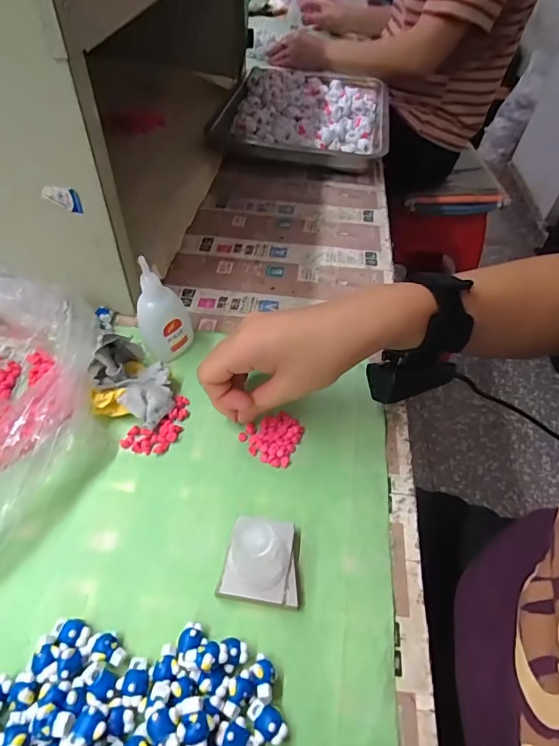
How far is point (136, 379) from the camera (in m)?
0.338
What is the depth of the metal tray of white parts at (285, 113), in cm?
67.0
